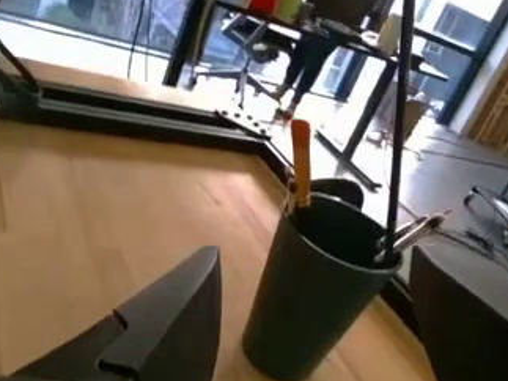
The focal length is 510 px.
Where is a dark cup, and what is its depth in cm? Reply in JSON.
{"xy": [324, 277], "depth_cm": 28.8}
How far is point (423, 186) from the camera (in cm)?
364.7
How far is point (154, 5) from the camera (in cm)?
323.3
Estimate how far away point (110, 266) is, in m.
0.366
